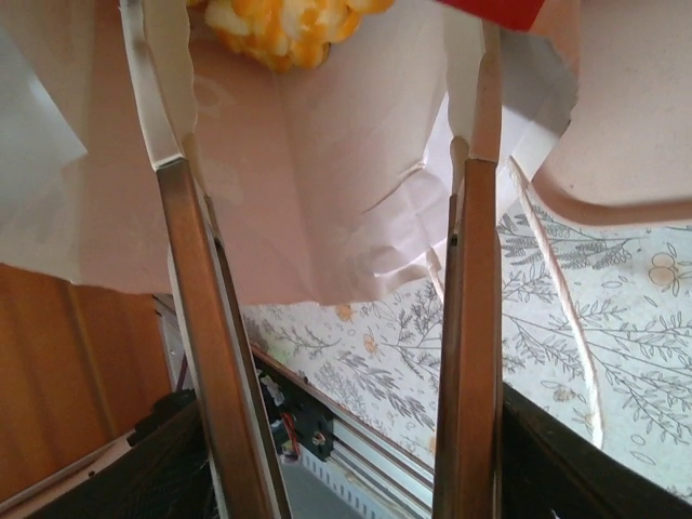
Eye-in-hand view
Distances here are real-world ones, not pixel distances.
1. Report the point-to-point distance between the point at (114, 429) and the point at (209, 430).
78.8 centimetres.
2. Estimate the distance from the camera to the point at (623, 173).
19.5 centimetres.
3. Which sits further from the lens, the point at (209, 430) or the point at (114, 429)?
The point at (114, 429).
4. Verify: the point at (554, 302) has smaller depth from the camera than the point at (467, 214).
No.
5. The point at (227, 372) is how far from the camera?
7.3 centimetres.
